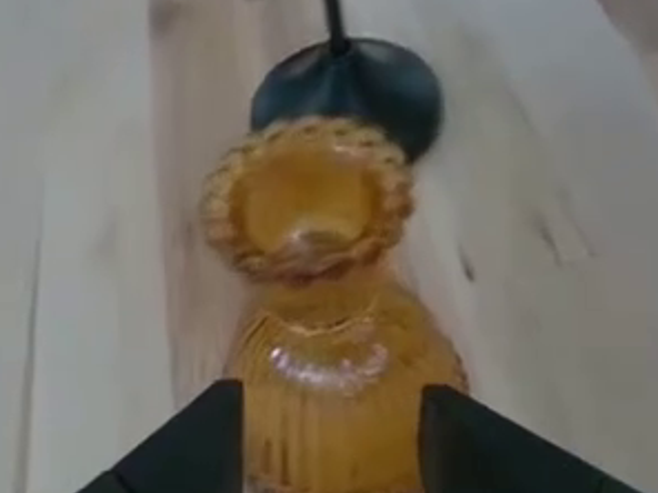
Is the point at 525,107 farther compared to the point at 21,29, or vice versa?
the point at 21,29

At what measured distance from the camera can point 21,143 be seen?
0.276 meters

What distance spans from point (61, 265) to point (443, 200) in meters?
0.128

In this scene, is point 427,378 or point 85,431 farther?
point 85,431

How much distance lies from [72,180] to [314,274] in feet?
0.544

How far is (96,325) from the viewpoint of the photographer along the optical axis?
0.222 metres

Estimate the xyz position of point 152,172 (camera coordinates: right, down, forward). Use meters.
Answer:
(-0.064, -0.027, 0.259)

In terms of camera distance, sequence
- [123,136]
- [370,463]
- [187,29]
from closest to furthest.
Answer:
[370,463] → [123,136] → [187,29]

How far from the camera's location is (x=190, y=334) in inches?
8.57

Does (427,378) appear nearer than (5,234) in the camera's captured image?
Yes

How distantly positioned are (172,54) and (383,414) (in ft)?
0.632

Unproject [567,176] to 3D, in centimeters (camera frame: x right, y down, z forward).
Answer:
(7.5, -2.2, 24.0)

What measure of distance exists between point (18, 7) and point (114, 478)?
316 mm

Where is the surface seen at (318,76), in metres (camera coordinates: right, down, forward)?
(-0.004, -0.057, 0.250)

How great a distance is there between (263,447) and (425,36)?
0.180 meters

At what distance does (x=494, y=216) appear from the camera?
23.3 cm

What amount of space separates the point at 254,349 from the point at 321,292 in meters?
0.041

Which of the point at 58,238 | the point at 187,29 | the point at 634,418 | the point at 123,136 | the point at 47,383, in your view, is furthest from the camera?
the point at 187,29

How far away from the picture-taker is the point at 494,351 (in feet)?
0.674

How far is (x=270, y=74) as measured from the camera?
269 millimetres

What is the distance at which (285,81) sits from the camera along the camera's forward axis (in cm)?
25.9

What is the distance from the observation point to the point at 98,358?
0.215m

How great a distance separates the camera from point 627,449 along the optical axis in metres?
0.186
